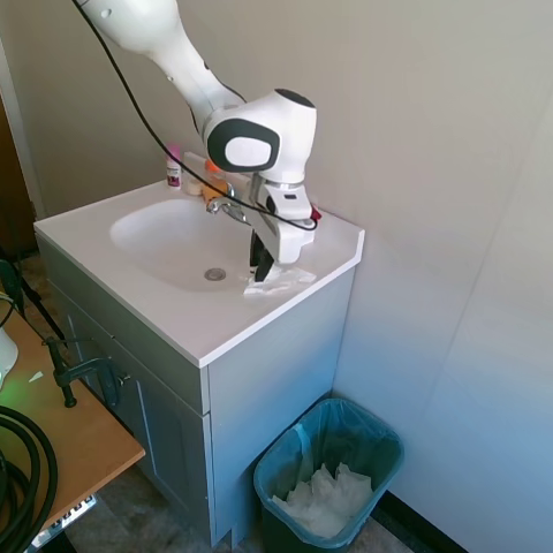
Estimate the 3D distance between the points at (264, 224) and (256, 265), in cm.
12.4
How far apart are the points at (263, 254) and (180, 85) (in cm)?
31.4
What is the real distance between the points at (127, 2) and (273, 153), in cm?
27.4
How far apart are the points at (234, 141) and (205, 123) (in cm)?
7.0
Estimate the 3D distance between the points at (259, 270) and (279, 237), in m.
0.129
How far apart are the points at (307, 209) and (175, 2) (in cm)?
34.1
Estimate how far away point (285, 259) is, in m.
0.761
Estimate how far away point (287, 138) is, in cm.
69.8
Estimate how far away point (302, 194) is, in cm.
75.9
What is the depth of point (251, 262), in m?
0.893
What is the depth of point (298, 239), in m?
0.749
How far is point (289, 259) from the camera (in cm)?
76.4
